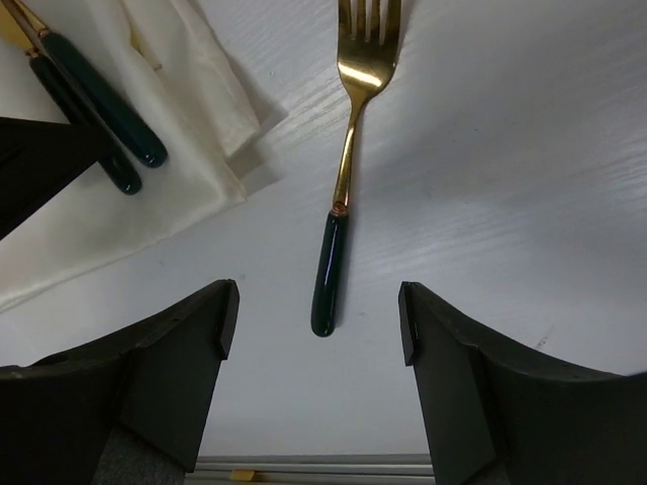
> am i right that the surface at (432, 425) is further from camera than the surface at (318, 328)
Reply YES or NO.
NO
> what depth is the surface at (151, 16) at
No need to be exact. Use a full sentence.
The camera sees the surface at (151, 16) at a depth of 18 centimeters.
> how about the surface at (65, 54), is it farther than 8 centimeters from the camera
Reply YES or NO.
YES
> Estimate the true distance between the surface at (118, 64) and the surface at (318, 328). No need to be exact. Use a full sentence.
Taking depth into account, the surface at (118, 64) and the surface at (318, 328) are 17 centimeters apart.
